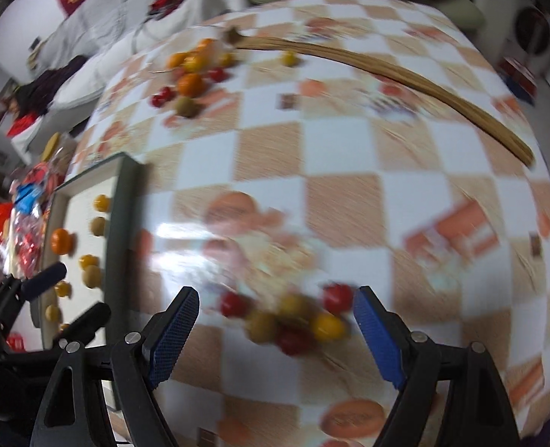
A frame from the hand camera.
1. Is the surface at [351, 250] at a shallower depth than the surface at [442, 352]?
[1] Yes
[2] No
2
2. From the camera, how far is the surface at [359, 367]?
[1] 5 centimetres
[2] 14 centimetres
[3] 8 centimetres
2
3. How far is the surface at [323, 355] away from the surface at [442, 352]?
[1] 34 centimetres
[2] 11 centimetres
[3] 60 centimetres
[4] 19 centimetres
2
